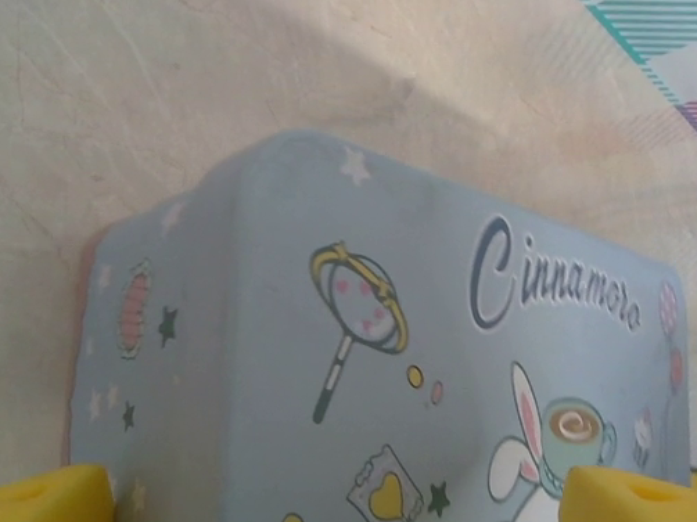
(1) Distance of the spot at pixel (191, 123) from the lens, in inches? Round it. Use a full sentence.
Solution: The distance between the lens and the spot at pixel (191, 123) is 6in.
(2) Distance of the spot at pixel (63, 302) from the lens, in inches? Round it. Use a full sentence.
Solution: The distance between the lens and the spot at pixel (63, 302) is 5in.
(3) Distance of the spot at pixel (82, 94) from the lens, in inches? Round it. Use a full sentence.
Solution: The distance between the lens and the spot at pixel (82, 94) is 5in.
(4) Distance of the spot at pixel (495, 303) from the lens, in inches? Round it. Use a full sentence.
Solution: The distance between the lens and the spot at pixel (495, 303) is 4in.
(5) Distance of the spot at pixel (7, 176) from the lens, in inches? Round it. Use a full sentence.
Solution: The distance between the lens and the spot at pixel (7, 176) is 5in.
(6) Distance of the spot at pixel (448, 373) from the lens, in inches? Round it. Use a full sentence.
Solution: The distance between the lens and the spot at pixel (448, 373) is 4in.
